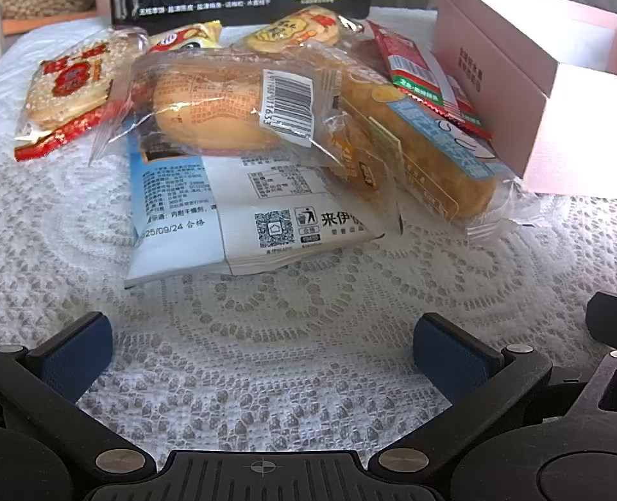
Work out how far the spot at pixel (x=383, y=145) is from the camera's viewpoint.
=> The depth is 8.2 in.
How much more depth does the spot at pixel (x=263, y=241) have than the spot at pixel (x=275, y=400)?
=> The spot at pixel (x=263, y=241) is 1.3 in farther back.
ok so the spot at pixel (x=444, y=358) and the spot at pixel (x=221, y=310), which one is further away from the camera in this shot
=> The spot at pixel (x=221, y=310) is deeper.
What is the range offset of the spot at pixel (x=377, y=81) behind the spot at pixel (x=475, y=294)?
=> Around 2.1 in deeper.
Report the point-to-point distance between the spot at pixel (x=263, y=241) and the spot at pixel (x=221, y=310).
=> Around 1.2 in, point to point.
